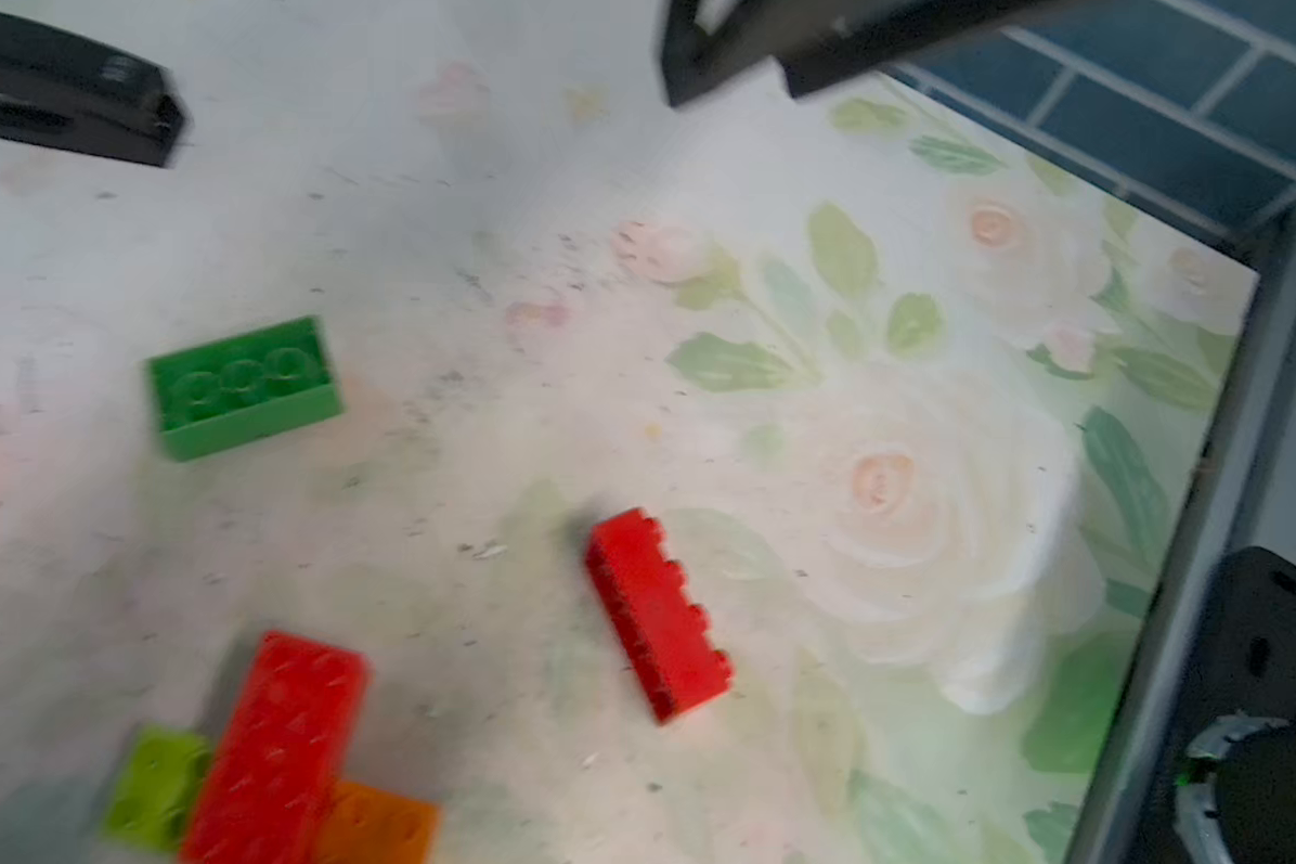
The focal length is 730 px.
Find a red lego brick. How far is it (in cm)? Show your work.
Pixel: (261, 806)
Edge pixels: (222, 743), (336, 779)
Span in the image = sqrt((336 - 222)**2 + (779 - 743)**2) = 120 px
True span ~ 3.4 cm
Depth = focal length * true span / span in the image = 730 * 3.4 / 120 = 20.7 cm
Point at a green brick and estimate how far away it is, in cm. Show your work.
Pixel: (240, 390)
Edge pixels: (159, 412), (327, 364)
Span in the image = sqrt((327 - 159)**2 + (412 - 364)**2) = 175 px
True span ~ 6.1 cm
Depth = focal length * true span / span in the image = 730 * 6.1 / 175 = 25.4 cm
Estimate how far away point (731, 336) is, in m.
0.314
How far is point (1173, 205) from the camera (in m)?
0.396
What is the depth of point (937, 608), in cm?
27.6
